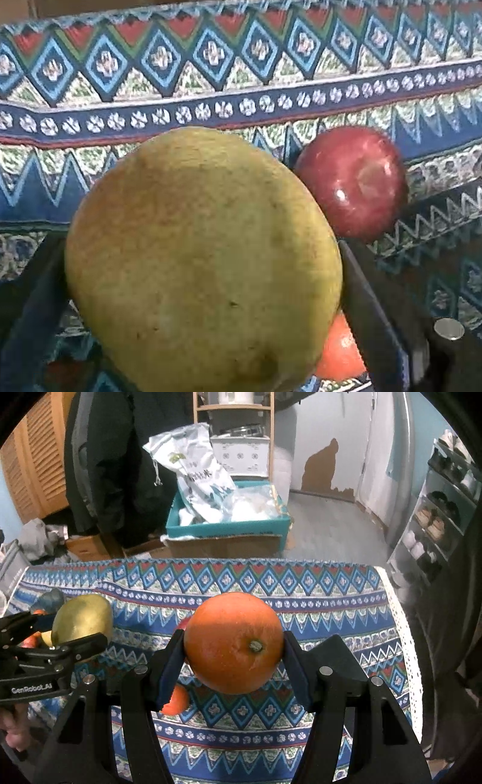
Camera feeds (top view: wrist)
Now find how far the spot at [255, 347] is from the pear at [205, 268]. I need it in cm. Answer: 2.0
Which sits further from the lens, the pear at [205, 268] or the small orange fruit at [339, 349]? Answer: small orange fruit
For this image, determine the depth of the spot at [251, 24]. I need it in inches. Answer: 11.7
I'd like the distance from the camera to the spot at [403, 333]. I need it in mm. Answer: 80
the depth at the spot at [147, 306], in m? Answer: 0.086
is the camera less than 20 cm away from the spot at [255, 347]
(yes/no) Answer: yes
